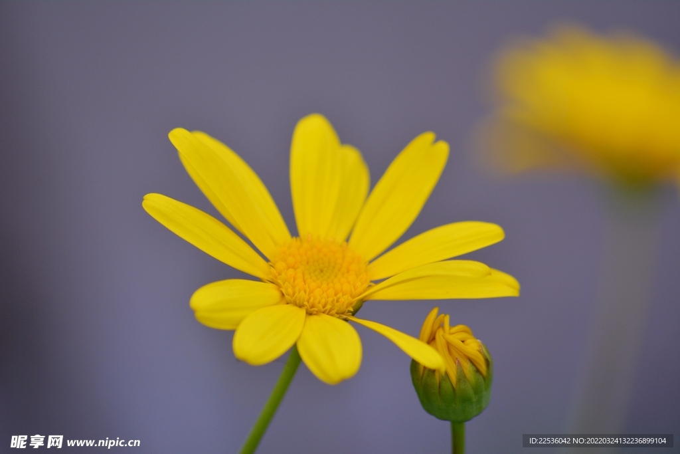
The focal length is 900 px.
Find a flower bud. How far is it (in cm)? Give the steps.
Position in the image: (459, 371)
Opposite edges: (437, 308), (461, 422)
Span in pixels = sqrt((461 - 437)**2 + (422 - 308)**2) = 116 px
Real span ~ 1.4 cm
Depth = focal length * real span / span in pixels = 900 * 1.4 / 116 = 10.9 cm
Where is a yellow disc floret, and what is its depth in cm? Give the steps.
Position in the image: (319, 276)
Opposite edges: (271, 260), (364, 290)
Span in pixels = sqrt((364 - 271)**2 + (290 - 260)**2) = 98 px
Real span ~ 1.3 cm
Depth = focal length * real span / span in pixels = 900 * 1.3 / 98 = 11.9 cm
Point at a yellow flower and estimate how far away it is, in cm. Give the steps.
Position in the image: (322, 250)
Opposite edges: (148, 212), (515, 280)
Span in pixels = sqrt((515 - 148)**2 + (280 - 212)**2) = 373 px
Real span ~ 4.9 cm
Depth = focal length * real span / span in pixels = 900 * 4.9 / 373 = 11.8 cm
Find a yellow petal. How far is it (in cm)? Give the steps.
Position in the image: (447, 283)
Opposite edges: (360, 296), (514, 279)
Span in pixels = sqrt((514 - 360)**2 + (296 - 279)**2) = 155 px
Real span ~ 1.9 cm
Depth = focal length * real span / span in pixels = 900 * 1.9 / 155 = 11.0 cm
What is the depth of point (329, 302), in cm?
11.7
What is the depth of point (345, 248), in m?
0.13
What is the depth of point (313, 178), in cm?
13.1
